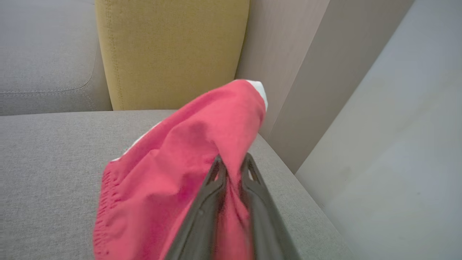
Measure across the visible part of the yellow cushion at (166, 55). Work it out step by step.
True span: about 29.8 cm
Edge pixels: (101, 55), (240, 55)
Span in pixels = 240 - 101 = 139 px
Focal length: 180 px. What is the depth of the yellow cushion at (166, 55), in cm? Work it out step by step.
Distance = focal length * true span / span in pixels = 180 * 29.8 / 139 = 38.6 cm
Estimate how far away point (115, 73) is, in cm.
36.8
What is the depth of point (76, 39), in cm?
54.5
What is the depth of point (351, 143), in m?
0.46
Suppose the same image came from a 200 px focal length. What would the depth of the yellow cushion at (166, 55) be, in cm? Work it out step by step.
Distance = focal length * true span / span in pixels = 200 * 29.8 / 139 = 42.9 cm
